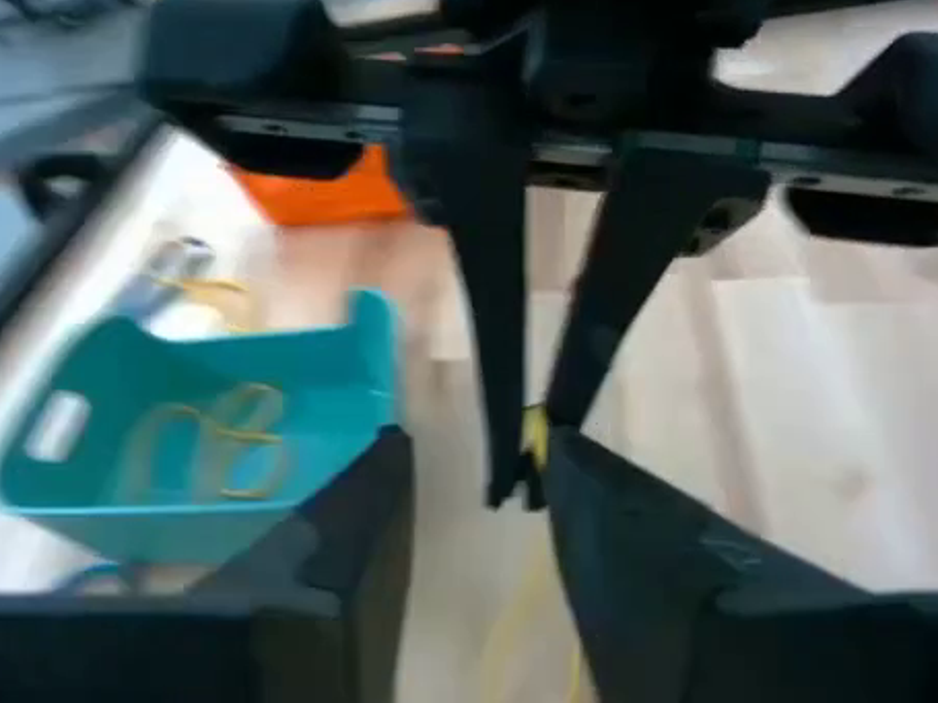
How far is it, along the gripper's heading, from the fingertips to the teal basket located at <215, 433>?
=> Measured along the approach axis, the fingertips are short of the teal basket located at <215, 433> by 180 mm.
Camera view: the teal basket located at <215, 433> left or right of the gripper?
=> To line up with the teal basket located at <215, 433>, the gripper must shift left.
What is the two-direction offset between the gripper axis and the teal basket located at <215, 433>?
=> In the end effector's frame, pointing the fingers straight at the teal basket located at <215, 433> calls for a shift of 106 mm to the left and 93 mm down.
